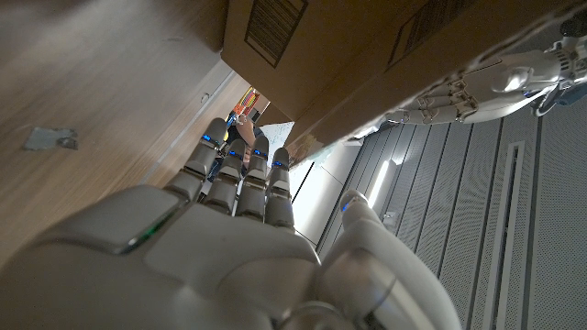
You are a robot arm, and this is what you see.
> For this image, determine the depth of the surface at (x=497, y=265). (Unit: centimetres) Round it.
113
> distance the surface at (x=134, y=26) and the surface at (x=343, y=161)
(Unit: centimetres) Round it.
298
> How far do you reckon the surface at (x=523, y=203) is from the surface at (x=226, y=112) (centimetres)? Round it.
170
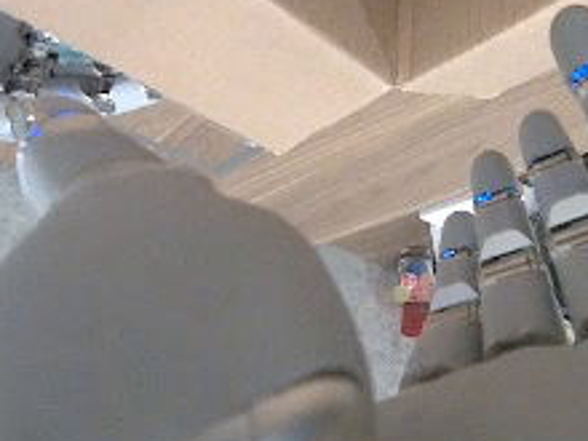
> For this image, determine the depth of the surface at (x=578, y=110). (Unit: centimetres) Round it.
56
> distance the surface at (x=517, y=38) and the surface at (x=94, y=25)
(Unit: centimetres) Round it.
22
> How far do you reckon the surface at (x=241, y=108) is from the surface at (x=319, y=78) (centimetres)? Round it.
6
